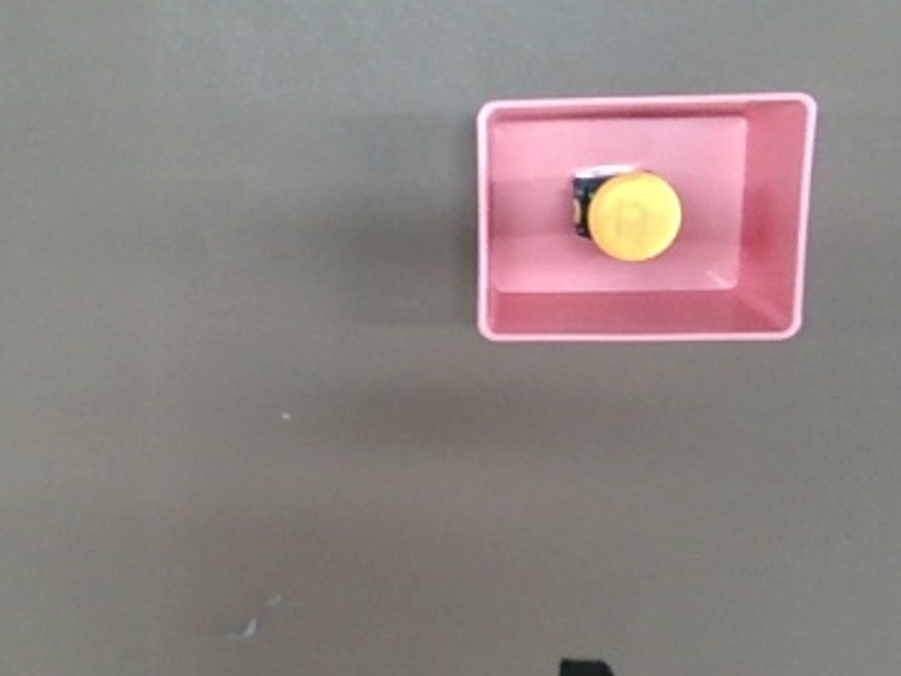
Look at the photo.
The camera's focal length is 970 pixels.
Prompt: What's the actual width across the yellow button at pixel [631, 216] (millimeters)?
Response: 40 millimetres

